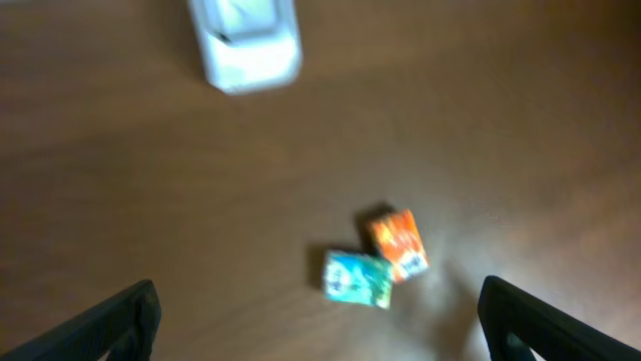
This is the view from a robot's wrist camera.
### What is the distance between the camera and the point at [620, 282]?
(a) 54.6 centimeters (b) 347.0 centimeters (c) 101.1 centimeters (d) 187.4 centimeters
a

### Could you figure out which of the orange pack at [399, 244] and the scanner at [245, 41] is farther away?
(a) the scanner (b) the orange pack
b

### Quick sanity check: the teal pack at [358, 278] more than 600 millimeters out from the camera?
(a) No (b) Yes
a

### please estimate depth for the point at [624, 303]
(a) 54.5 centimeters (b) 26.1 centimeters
a

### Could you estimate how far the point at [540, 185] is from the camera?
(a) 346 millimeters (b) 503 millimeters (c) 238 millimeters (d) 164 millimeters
b

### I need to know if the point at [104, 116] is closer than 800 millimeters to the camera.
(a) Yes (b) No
a

